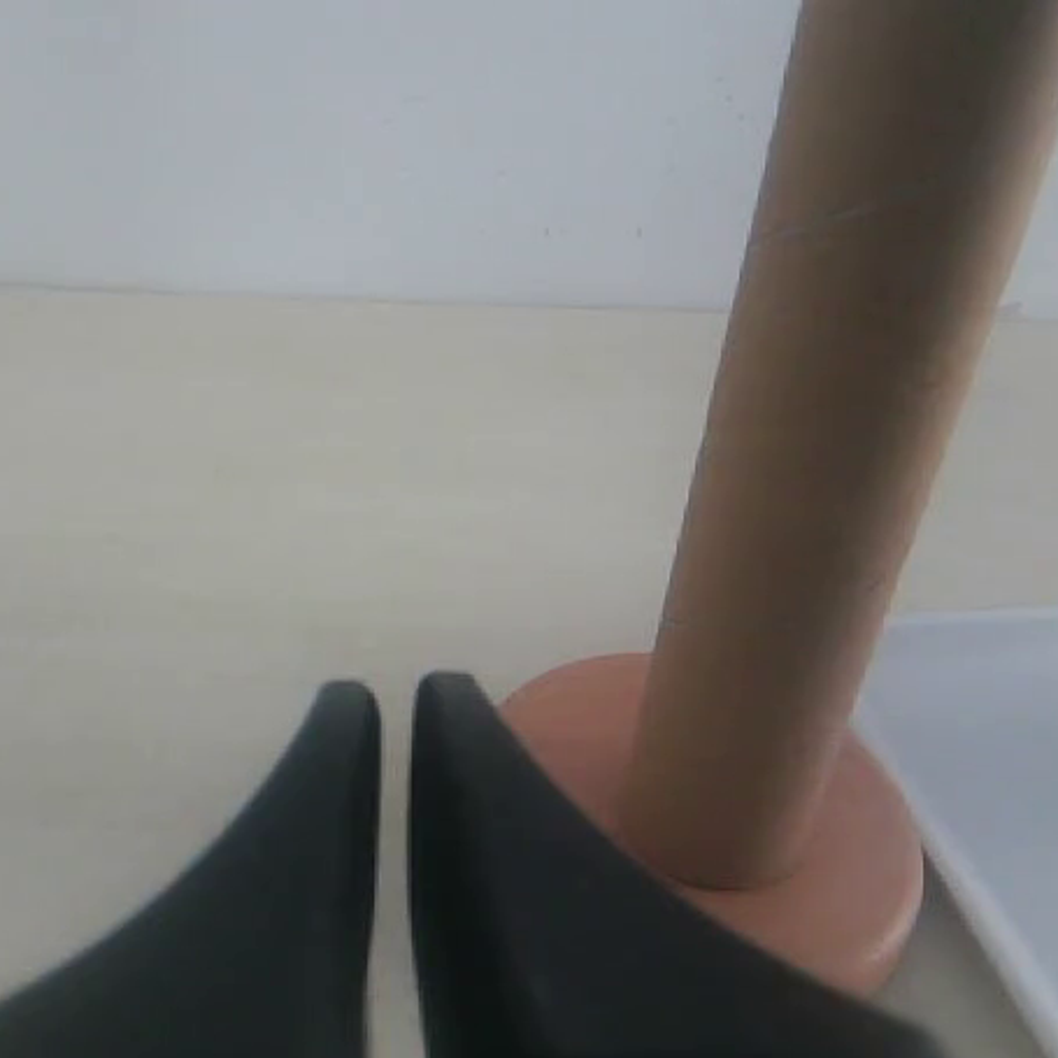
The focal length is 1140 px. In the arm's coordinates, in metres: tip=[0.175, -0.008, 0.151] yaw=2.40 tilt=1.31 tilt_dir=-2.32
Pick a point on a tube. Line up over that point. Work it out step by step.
Tube: pixel (819, 442)
Spot straight below the gripper: below the image
Gap right in the image ≈ 0.086 m
Gap up in the image ≈ 0.119 m
Image right, in the arm's axes = (cos(yaw), sin(yaw)) = (cos(2.40), sin(2.40)) = (-0.737, 0.675)
Image up, in the arm's axes = (-sin(yaw), cos(yaw)) = (-0.675, -0.737)
Move = gap right × image right + gap up × image up = 0.086 × (-0.737, 0.675) + 0.119 × (-0.675, -0.737) = (-0.144, -0.030) m
Goal = tip + move = (0.175, -0.008) + (-0.144, -0.030) = (0.031, -0.038) m
Distance to move = √((-0.144)² + (-0.030)²) = 0.147 m
Lined up already (within 0.02 m)? 0.147 ≥ 0.02, so no
